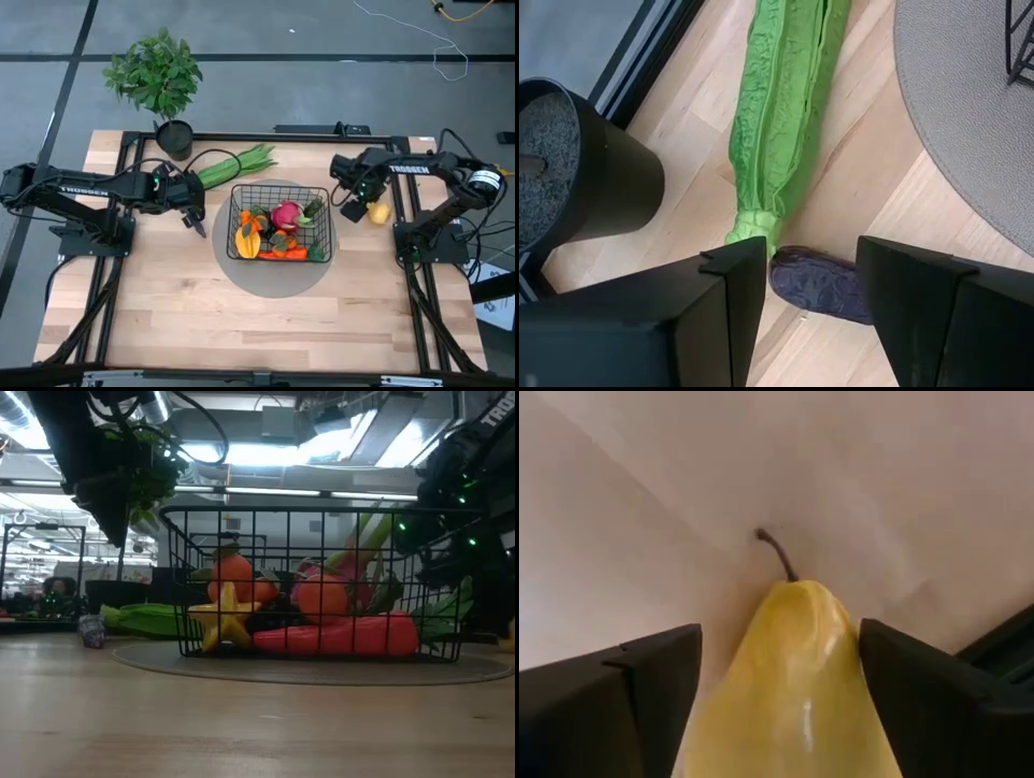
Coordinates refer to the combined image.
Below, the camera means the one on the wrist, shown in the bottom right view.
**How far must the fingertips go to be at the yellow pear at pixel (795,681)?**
Something like 0.5 inches.

